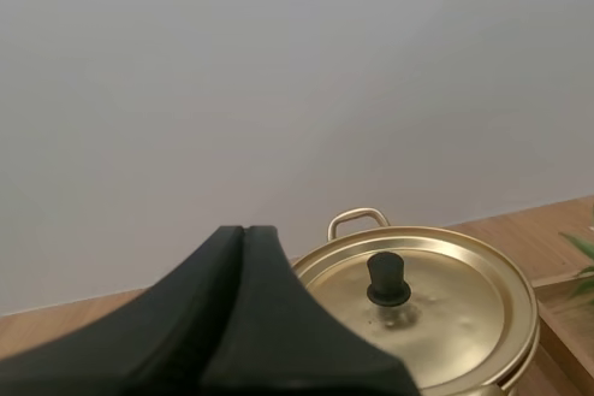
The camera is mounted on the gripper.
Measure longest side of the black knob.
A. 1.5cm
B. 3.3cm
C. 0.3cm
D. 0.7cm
B.
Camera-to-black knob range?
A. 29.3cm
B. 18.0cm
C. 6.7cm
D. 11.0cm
A.
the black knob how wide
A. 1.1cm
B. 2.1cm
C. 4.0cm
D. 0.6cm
B.
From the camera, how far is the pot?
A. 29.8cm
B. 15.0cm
A.
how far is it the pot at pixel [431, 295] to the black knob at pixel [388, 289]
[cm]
2.9cm.
